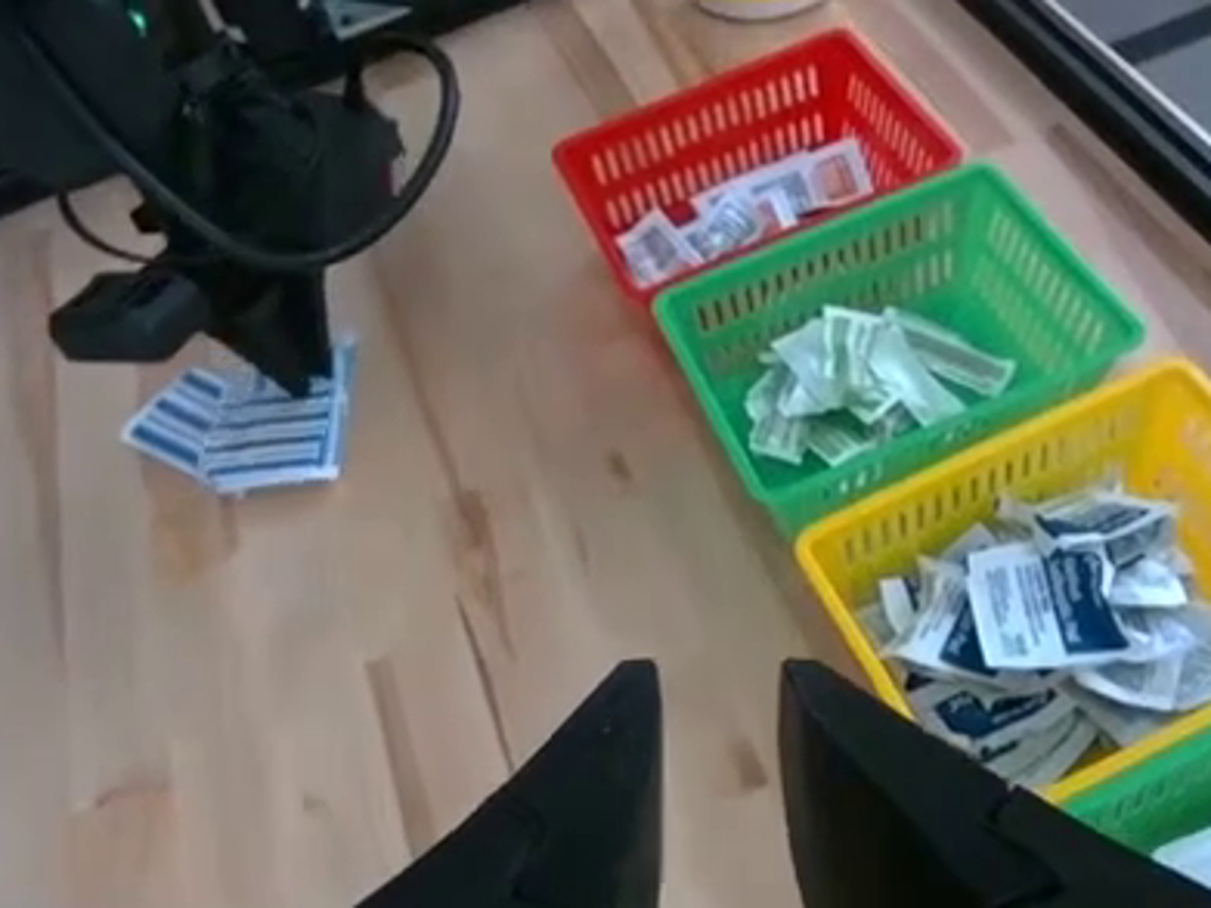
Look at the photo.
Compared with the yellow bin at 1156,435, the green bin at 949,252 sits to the left in the photo.
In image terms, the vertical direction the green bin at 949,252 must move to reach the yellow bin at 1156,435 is down.
